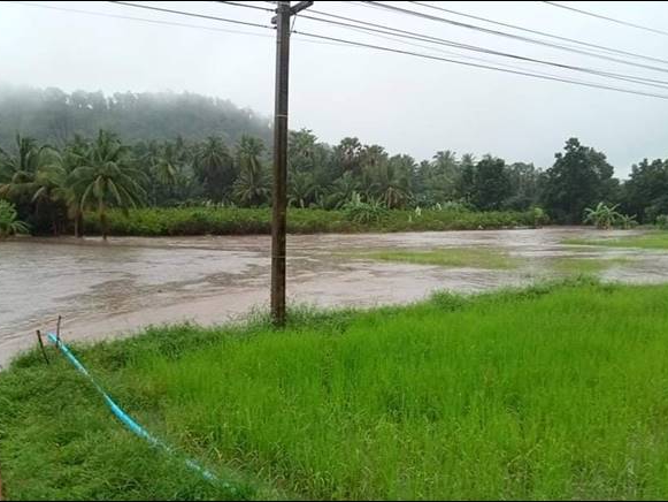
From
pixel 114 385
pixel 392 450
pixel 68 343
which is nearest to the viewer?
pixel 392 450

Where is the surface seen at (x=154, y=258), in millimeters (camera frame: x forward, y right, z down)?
(18261, -6053, 252)

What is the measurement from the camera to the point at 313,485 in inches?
105

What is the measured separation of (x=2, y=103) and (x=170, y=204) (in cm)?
2971

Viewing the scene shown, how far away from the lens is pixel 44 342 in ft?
20.0

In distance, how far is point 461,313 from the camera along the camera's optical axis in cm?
705

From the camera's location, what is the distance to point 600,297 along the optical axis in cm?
577

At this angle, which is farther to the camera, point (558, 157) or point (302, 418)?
point (558, 157)

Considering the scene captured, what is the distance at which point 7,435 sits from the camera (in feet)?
10.5

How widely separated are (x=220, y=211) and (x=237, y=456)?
70.0 feet

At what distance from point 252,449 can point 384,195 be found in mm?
40487

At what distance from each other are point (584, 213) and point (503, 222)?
18545mm

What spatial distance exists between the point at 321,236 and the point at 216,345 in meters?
23.8

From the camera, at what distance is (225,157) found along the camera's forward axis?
31.3 meters

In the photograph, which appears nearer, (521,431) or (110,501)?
(110,501)

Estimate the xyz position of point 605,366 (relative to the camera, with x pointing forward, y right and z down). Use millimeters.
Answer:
(3833, 1858, 792)

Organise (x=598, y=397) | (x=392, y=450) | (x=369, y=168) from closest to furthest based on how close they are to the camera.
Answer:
(x=392, y=450), (x=598, y=397), (x=369, y=168)

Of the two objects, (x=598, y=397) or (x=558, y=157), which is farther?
(x=558, y=157)

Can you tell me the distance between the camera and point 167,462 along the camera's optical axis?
2.65 metres

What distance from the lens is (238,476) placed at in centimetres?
267

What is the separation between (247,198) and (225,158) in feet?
33.7

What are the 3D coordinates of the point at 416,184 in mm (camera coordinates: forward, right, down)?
(55839, 8354, -6692)

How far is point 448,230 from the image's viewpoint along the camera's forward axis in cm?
3749
